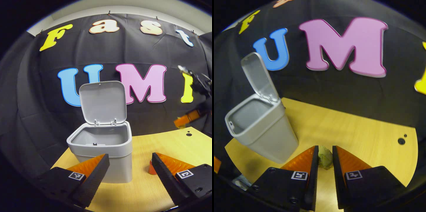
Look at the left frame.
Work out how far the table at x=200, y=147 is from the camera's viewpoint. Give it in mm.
336
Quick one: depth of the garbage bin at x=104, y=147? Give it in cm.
22.0
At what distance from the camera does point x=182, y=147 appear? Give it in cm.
42.8
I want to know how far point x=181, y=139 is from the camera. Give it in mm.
510
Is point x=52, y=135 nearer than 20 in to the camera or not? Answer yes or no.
no
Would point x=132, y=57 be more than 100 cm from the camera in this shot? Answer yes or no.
no
